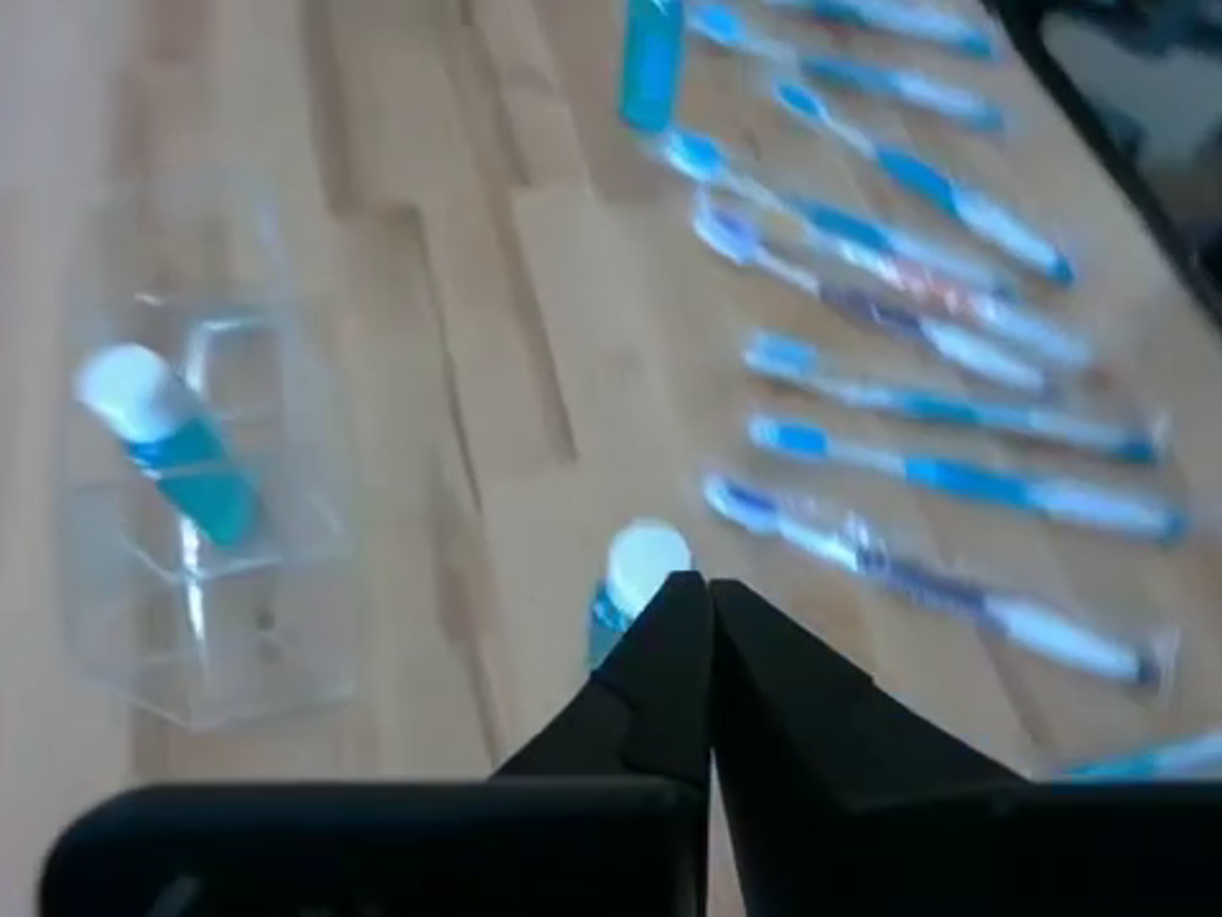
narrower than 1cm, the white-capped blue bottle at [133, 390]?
no
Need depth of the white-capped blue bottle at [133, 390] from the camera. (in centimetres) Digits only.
23.8
